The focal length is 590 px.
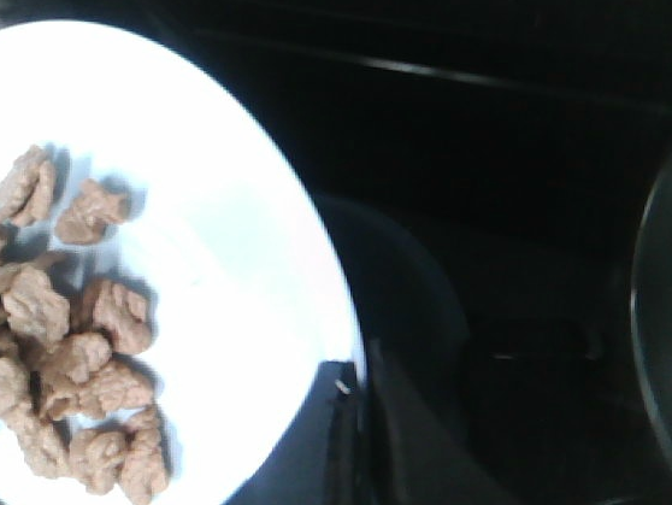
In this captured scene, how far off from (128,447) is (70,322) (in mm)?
34

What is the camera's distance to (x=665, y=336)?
0.544 feet

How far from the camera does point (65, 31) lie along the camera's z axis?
0.413 ft

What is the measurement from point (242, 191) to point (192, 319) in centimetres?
3.5

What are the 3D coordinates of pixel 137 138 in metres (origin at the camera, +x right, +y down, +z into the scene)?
(-0.046, -0.026, 0.138)

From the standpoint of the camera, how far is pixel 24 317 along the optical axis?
0.480 ft

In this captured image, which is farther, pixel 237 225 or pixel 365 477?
pixel 237 225

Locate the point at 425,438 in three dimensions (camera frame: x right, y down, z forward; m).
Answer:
(0.013, 0.026, 0.083)

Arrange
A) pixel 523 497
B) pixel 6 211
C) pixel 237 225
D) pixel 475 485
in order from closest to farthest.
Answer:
pixel 475 485
pixel 237 225
pixel 6 211
pixel 523 497

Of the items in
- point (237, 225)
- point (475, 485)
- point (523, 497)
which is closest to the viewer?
point (475, 485)

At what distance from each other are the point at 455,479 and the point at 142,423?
0.09 m

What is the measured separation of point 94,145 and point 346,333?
0.08m

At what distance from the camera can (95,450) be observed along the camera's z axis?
0.14m

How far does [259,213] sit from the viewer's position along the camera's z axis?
127 mm

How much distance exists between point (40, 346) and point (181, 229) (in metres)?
0.04

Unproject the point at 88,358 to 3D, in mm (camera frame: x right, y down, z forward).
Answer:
(-58, 25, 143)

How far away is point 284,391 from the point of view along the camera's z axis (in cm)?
13.2

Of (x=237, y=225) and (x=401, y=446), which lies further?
(x=237, y=225)

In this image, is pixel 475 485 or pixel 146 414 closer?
pixel 475 485

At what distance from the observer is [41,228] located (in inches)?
6.23

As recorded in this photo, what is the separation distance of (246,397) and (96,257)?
5.3 cm

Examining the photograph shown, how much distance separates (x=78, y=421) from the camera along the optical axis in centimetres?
14.9

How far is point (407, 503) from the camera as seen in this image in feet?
0.23
